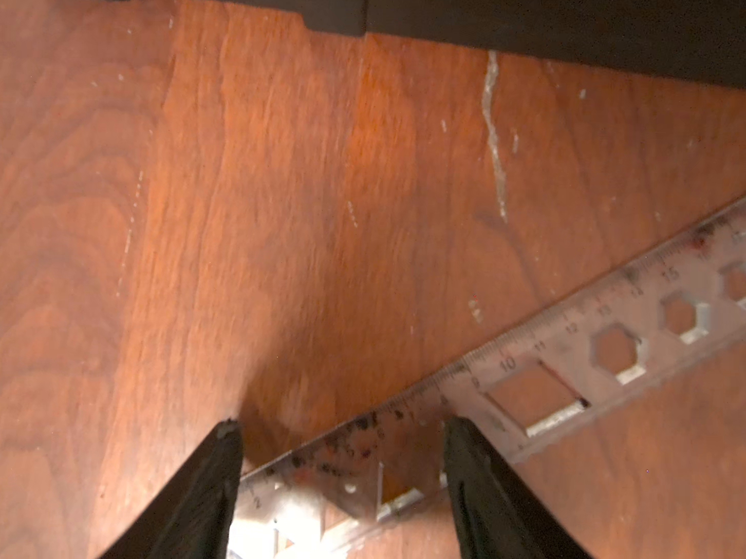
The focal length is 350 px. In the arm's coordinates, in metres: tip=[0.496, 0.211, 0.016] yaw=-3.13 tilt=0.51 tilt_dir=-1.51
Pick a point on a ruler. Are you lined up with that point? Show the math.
Ruler: at (732, 275)
Going straight down, the gripper lands at: (350, 440)
Gap right in the image ≈ 0.106 m
Gap up in the image ≈ 0.044 m
Image right, in the arm's axes = (cos(yaw), sin(yaw)) = (cos(-3.13), sin(-3.13)) = (-1.000, -0.012)
Image up, in the arm's axes = (-sin(yaw), cos(yaw)) = (0.012, -1.000)
Move = gap right × image right + gap up × image up = 0.106 × (-1.000, -0.012) + 0.044 × (0.012, -1.000) = (-0.105, -0.045) m
Target = tip + move = (0.496, 0.211) + (-0.105, -0.045) = (0.391, 0.166) m
Length of the move = √((-0.105)² + (-0.045)²) = 0.114 m
Lined up (within 0.02 m)? 0.114 ≥ 0.02, so no
